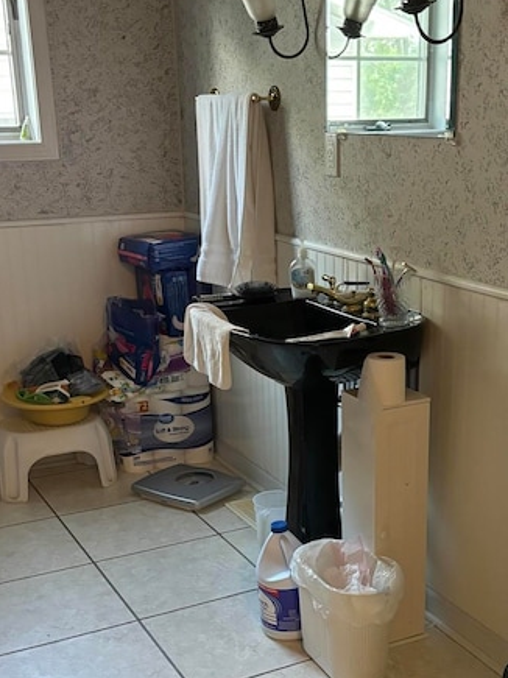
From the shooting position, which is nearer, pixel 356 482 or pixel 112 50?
pixel 356 482

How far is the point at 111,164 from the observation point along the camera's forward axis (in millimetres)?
3899

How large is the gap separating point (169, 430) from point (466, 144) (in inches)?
75.7

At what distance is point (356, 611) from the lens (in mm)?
2246

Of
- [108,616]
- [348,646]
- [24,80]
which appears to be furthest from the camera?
[24,80]

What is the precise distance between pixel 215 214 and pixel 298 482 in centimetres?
110

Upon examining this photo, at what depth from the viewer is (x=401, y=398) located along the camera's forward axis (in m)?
2.39

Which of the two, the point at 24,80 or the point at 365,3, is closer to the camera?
the point at 365,3

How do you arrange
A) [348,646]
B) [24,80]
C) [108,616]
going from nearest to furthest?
[348,646] < [108,616] < [24,80]

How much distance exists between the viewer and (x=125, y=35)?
3.83 metres

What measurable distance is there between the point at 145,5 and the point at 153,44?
136 millimetres

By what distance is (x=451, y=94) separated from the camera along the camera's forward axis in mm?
2345

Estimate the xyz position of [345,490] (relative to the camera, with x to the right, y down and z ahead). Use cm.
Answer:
(24, 40, 254)

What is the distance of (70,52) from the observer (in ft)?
12.3

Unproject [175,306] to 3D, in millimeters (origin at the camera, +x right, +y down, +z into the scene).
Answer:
(-293, -117, 3721)

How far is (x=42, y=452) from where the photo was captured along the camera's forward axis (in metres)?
3.66

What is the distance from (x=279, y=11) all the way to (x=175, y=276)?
1.06 metres

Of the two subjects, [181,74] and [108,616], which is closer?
[108,616]

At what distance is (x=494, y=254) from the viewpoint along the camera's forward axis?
88.9 inches

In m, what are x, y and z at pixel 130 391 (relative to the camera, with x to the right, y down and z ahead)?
(-0.47, 0.21, 3.75)

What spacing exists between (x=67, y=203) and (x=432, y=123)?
1.84 metres

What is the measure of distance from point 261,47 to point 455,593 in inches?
72.3

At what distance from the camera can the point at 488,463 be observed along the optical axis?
236 centimetres
